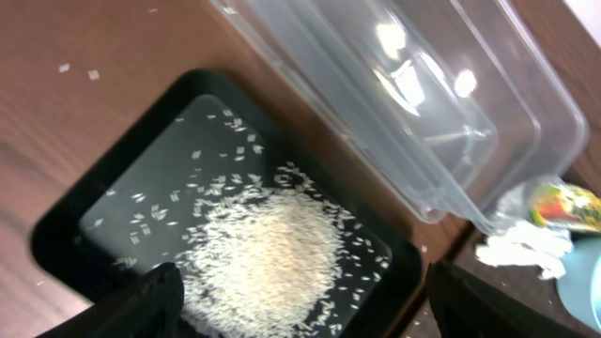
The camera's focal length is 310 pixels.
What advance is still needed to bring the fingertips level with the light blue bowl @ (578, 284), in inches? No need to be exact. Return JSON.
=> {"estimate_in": 7}
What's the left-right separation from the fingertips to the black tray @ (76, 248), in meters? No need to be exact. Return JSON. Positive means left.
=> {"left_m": 0.18}
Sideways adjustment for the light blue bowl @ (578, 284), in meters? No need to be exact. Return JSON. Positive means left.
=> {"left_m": -0.31}
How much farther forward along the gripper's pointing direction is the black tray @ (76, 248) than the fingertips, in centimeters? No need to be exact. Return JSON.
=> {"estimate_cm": 12}
